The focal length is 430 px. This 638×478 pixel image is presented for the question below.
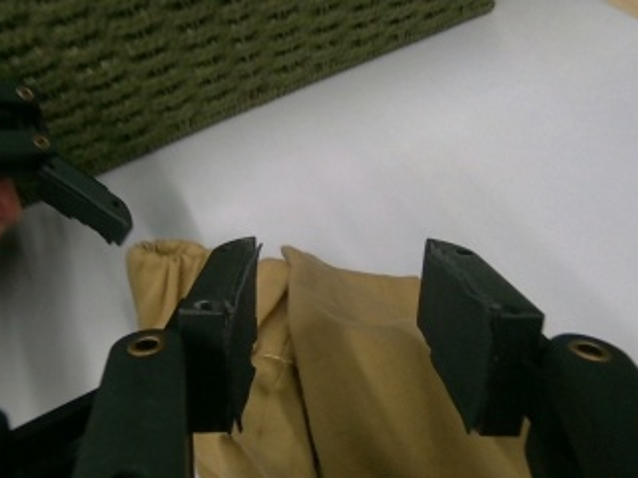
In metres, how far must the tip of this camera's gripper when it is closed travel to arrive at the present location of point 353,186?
0.130

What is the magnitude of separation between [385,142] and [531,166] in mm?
78

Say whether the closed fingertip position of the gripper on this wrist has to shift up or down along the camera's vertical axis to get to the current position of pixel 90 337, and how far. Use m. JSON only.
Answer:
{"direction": "down", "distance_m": 0.040}

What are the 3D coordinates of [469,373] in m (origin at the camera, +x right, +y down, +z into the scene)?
(0.026, 0.024, 0.078)

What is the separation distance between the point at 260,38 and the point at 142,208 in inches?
4.59

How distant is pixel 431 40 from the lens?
0.303 metres

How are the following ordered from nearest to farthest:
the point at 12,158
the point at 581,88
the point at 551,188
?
the point at 12,158
the point at 551,188
the point at 581,88

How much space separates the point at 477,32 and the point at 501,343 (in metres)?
0.294

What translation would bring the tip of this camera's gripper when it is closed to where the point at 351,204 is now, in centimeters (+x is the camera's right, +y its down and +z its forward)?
(1.4, -2.5, 11.7)

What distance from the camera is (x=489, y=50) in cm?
29.3

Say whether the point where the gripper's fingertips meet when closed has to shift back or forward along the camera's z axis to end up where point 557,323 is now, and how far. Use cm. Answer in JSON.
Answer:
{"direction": "forward", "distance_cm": 7.5}

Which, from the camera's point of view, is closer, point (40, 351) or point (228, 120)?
point (40, 351)

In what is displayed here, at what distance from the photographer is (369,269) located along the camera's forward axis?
8.17 inches

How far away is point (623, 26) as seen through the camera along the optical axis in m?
0.296

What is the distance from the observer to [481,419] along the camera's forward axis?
7.4cm

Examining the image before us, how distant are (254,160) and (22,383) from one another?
16.1cm

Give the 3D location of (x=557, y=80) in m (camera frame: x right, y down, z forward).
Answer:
(0.146, -0.097, 0.272)

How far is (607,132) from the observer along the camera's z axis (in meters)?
0.245

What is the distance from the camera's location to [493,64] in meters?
0.285

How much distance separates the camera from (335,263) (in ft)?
0.690

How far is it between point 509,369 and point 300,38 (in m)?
0.235

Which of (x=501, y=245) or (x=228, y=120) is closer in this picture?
(x=501, y=245)

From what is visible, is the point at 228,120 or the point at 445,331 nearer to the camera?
the point at 445,331

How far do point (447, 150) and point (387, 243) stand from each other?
72 millimetres

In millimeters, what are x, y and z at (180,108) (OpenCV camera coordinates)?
(-81, -77, 250)

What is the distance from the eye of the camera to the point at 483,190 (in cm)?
22.9

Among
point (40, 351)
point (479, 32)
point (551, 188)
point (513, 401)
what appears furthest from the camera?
point (479, 32)
